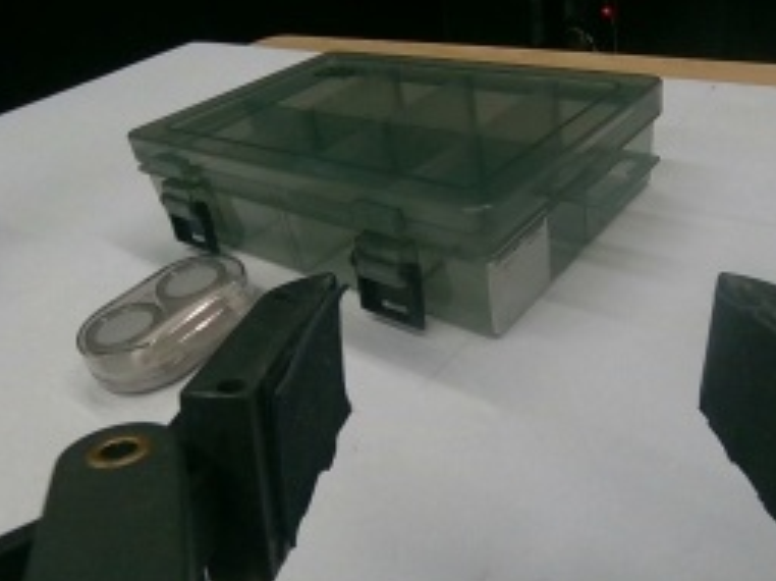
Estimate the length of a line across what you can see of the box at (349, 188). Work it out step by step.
Real span ≈ 19.9 cm
Edges: (151, 174), (617, 208)
Span in pixels = √((617 − 151)² + (208 − 174)²) = 467 px
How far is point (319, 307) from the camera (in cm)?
9.1
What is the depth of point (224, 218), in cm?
27.9
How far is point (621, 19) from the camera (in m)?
1.653
